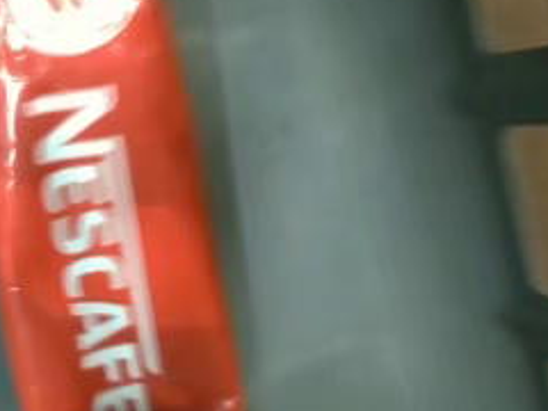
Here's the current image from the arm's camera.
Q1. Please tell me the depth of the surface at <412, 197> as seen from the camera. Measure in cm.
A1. The camera is 11.8 centimeters from the surface at <412, 197>.

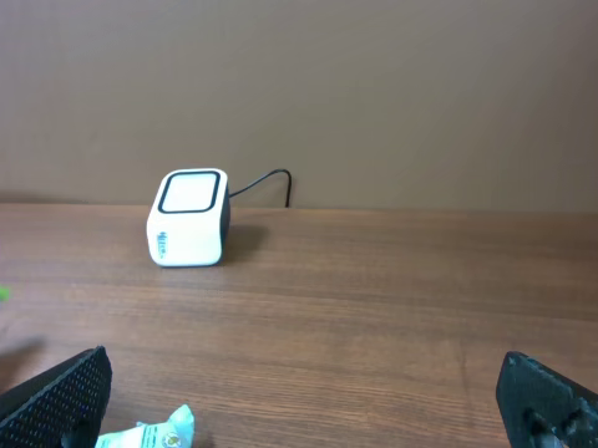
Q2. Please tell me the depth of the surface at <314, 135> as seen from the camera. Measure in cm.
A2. The camera is 59.0 centimeters from the surface at <314, 135>.

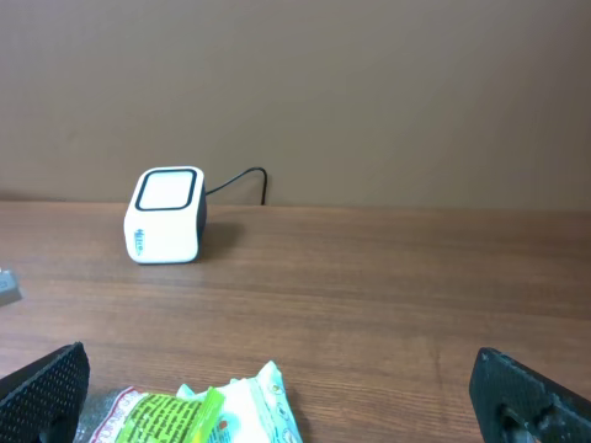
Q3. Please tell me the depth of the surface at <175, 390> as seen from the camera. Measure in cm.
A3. The camera is 31.4 centimeters from the surface at <175, 390>.

